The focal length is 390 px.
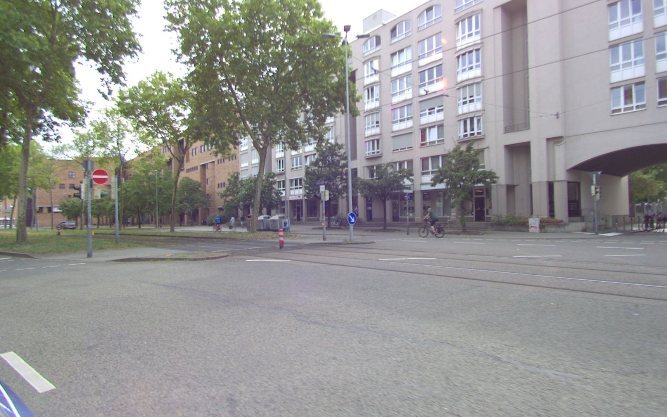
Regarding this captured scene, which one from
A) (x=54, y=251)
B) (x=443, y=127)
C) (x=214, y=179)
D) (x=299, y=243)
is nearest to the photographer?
(x=54, y=251)

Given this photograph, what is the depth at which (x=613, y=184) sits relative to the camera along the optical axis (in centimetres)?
3446

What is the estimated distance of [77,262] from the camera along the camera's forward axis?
14.1 metres

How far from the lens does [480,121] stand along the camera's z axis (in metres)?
32.0

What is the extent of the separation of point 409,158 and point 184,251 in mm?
25446

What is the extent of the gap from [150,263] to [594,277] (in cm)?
1240

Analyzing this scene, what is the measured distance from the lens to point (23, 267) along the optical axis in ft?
42.7

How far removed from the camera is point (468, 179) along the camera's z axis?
1078 inches

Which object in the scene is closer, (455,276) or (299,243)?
(455,276)

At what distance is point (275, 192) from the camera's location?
4952 cm

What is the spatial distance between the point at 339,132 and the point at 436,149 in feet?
44.5

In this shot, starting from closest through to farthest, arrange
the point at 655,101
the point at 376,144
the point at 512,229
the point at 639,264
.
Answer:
1. the point at 639,264
2. the point at 655,101
3. the point at 512,229
4. the point at 376,144

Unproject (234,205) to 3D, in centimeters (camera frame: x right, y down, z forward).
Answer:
(-1402, -48, 5379)

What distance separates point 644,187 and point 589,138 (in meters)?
18.2

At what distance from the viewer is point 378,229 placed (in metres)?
39.1

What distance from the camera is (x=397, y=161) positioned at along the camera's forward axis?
3882 cm

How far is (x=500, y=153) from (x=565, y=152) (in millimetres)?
4394

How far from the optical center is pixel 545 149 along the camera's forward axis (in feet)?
93.5

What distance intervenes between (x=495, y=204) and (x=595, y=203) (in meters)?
7.78

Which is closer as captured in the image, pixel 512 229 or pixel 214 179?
pixel 512 229

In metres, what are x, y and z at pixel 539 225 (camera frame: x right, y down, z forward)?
(14.15, 1.13, 27.49)

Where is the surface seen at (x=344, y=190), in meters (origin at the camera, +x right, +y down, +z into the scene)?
(1.11, -1.73, 38.62)
